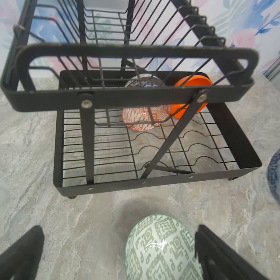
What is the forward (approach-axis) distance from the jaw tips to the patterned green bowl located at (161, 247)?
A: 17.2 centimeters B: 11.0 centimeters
B
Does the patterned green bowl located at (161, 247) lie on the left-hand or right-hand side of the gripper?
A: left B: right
B
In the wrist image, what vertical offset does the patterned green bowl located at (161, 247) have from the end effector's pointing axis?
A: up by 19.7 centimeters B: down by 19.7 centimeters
B
